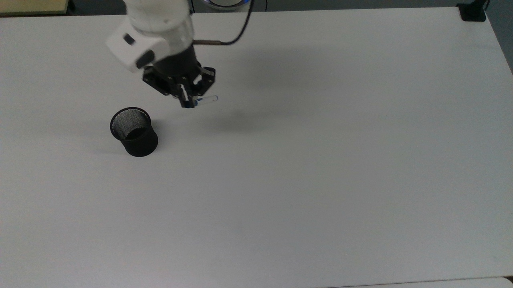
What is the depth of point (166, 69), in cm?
57.5
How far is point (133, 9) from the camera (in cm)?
47.0
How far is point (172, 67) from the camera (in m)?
0.572
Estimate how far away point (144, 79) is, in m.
0.637
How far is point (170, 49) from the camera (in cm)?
52.7
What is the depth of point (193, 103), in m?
0.707
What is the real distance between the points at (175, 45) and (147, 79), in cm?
13.5
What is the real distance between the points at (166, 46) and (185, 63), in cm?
6.1
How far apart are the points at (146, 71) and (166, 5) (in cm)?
19.6
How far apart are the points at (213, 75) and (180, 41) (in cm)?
11.6
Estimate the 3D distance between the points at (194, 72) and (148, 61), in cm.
10.8
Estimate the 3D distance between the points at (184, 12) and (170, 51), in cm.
6.1
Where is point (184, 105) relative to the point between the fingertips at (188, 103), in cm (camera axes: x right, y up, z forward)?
-0.7, -0.4, -0.8
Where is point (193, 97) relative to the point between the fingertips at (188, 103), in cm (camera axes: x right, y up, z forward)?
1.6, 0.9, -3.2
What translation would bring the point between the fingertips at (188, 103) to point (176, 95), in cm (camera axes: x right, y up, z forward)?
-1.4, 1.1, -4.4
